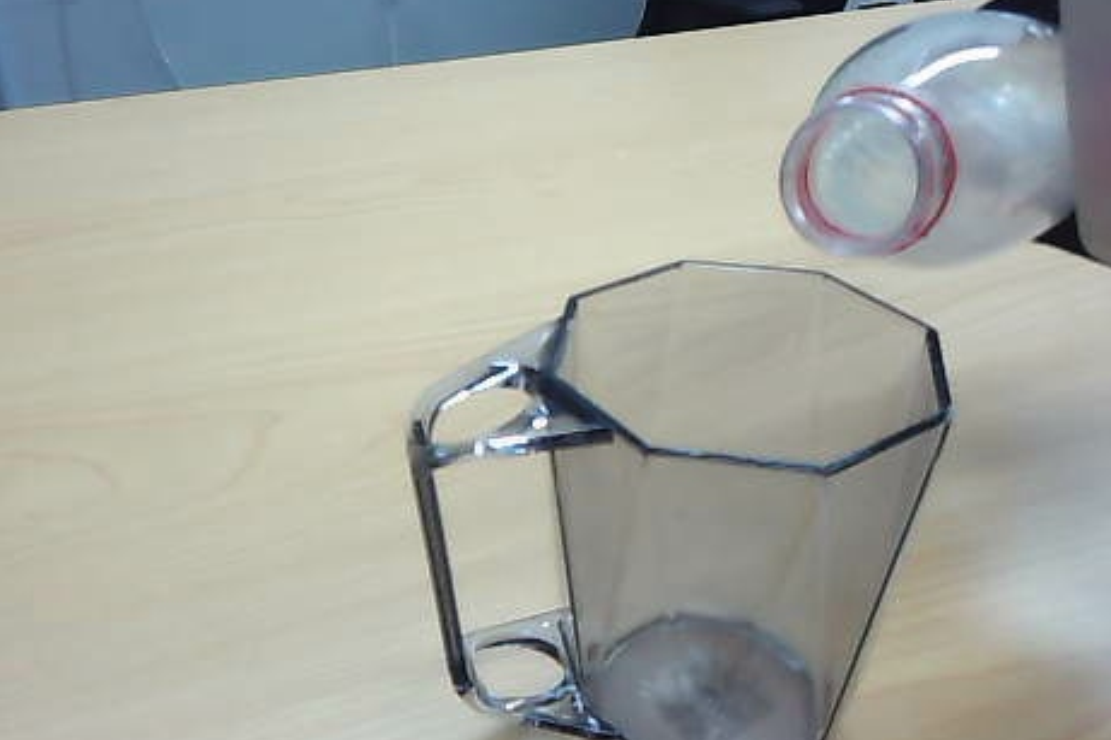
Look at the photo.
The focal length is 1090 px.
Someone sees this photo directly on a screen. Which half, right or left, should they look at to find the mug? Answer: Right.
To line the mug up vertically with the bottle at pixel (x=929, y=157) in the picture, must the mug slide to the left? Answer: No.
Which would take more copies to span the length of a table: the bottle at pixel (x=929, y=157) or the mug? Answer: The bottle.
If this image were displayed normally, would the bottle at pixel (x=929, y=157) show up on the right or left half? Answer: Right.
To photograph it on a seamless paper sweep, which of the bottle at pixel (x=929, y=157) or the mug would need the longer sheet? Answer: The mug.
